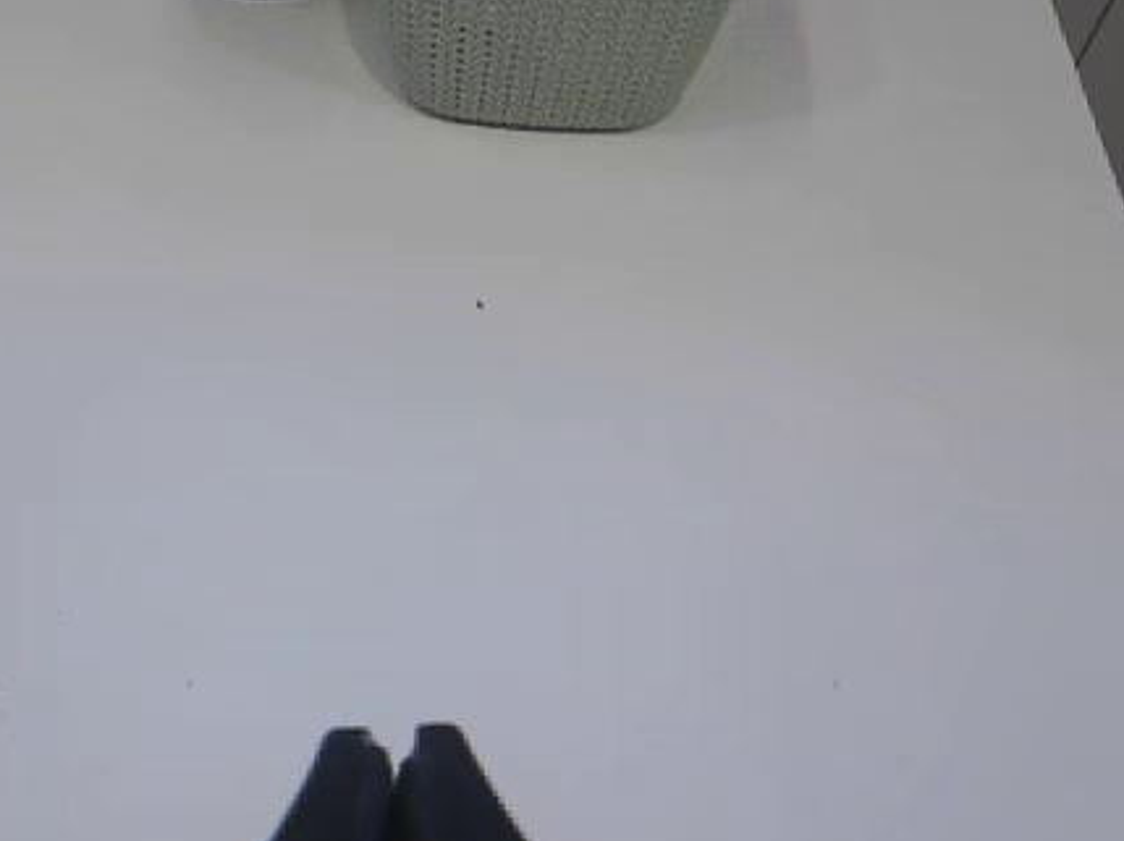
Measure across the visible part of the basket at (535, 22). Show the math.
Physical size ≈ 13.3 cm
Edge pixels: (383, 23), (719, 23)
Apparent size = 719 - 383 = 336 px
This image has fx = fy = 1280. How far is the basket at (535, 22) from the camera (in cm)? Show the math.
Distance from the camera = focal length · physical size / apparent size = 1280 · 13.3 / 336 = 50.7 cm
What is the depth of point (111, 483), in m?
0.41
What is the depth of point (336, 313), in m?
0.47
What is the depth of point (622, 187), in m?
0.52
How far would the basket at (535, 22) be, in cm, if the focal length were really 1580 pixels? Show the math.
Distance from the camera = focal length · physical size / apparent size = 1580 · 13.3 / 336 = 62.5 cm
